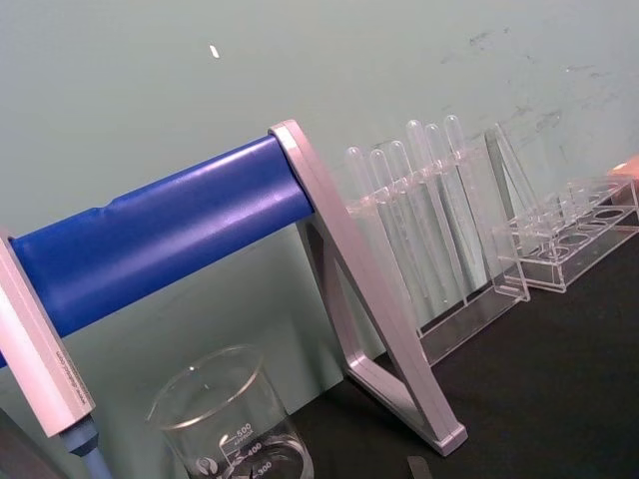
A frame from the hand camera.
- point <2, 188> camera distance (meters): 0.308
